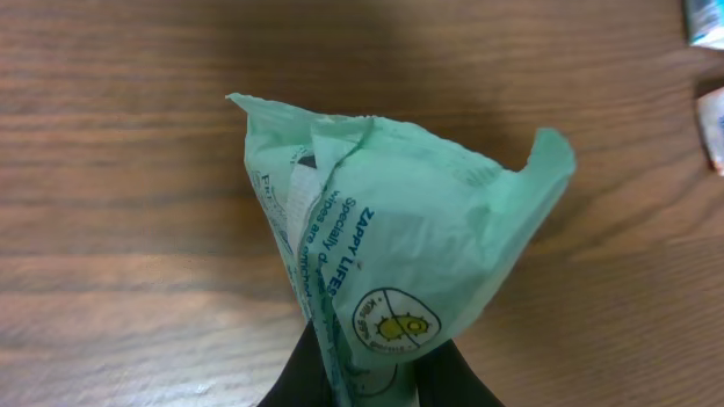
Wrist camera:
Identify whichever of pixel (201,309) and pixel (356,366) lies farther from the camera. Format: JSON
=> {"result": "pixel (201,309)"}
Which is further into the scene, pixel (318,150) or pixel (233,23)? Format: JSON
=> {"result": "pixel (233,23)"}
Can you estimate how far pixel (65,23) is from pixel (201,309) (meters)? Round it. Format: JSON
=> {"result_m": 0.13}
